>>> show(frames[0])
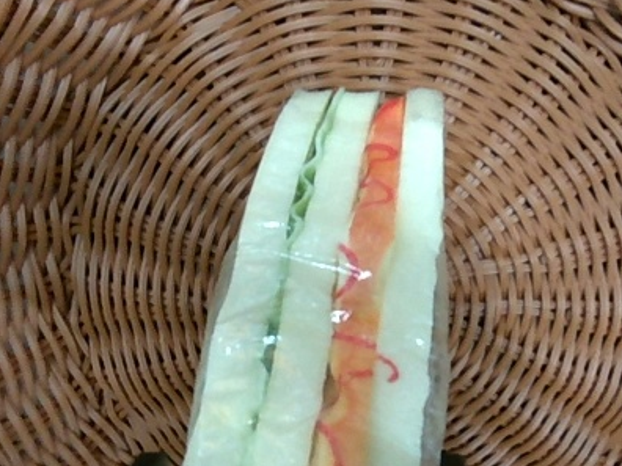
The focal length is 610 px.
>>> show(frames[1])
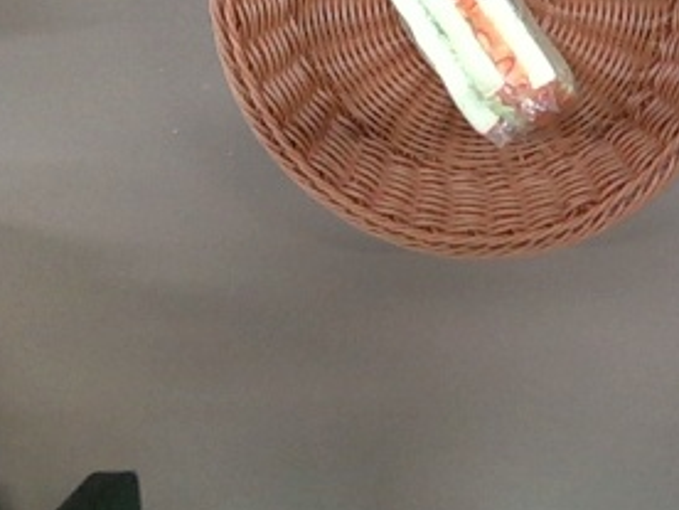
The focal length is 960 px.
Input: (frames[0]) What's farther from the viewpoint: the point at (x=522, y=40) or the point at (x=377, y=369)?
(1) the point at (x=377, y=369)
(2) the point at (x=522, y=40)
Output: (2)
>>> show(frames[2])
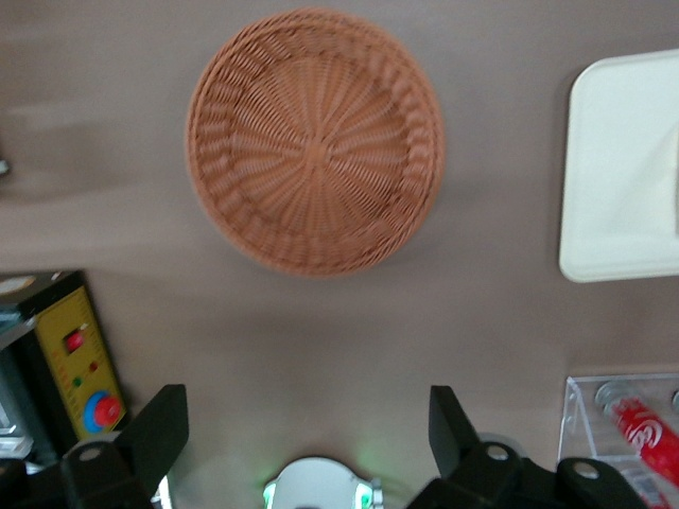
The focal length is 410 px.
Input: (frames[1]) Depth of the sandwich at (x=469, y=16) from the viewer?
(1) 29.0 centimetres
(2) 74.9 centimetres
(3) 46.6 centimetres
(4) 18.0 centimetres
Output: (3)
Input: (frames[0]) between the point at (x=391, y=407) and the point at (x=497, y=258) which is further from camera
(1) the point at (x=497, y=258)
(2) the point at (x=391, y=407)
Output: (1)
